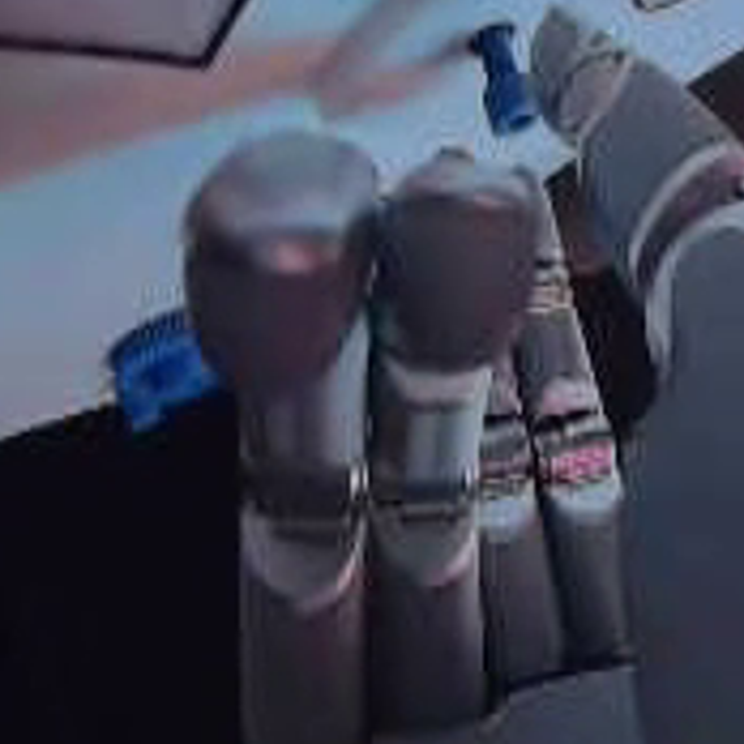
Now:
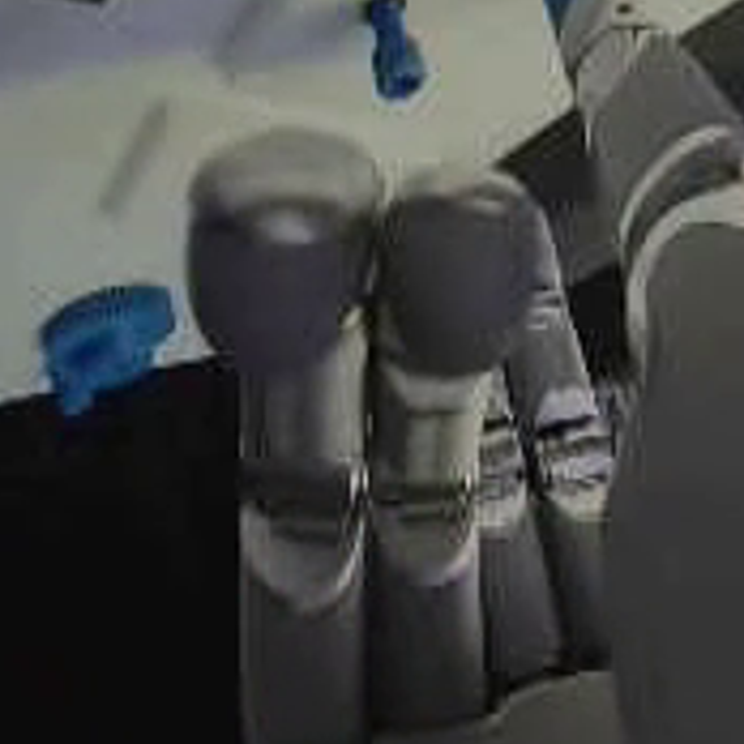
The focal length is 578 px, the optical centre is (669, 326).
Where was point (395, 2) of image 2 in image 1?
[505, 33]
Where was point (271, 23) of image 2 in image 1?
[374, 61]
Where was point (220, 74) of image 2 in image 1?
[315, 112]
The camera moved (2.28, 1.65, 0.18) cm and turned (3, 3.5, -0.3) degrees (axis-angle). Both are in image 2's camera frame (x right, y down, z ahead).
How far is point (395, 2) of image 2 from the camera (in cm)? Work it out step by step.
Same point in image 1: (505, 33)
Lens distortion: too large to triangulate
Estimated depth ≈ 13.1 cm
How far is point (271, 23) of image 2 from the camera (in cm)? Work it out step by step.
Same point in image 1: (374, 61)
Lens distortion: too large to triangulate
Estimated depth ≈ 11.6 cm
